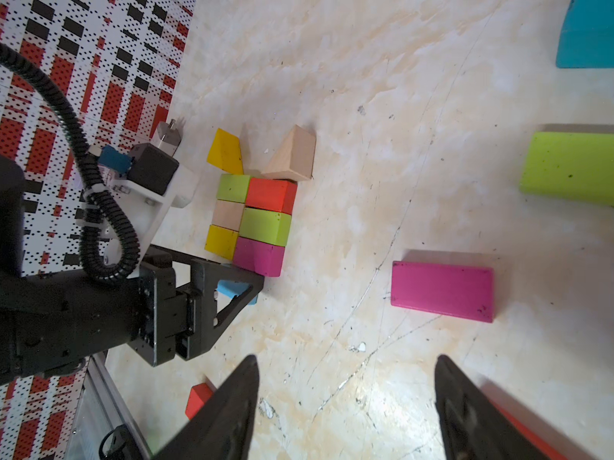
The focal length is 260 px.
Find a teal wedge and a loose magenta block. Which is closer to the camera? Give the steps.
Teal wedge: at (613, 33), depth ≈ 12.3 cm
Loose magenta block: at (441, 292), depth ≈ 15.6 cm
Compare the depths: 12.3 < 15.6
Answer: teal wedge
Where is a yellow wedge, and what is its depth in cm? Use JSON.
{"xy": [225, 151], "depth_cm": 30.7}
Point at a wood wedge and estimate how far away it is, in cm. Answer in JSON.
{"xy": [292, 155], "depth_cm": 23.2}
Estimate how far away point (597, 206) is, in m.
0.135
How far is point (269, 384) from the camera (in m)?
0.243
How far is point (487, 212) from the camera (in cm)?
16.3
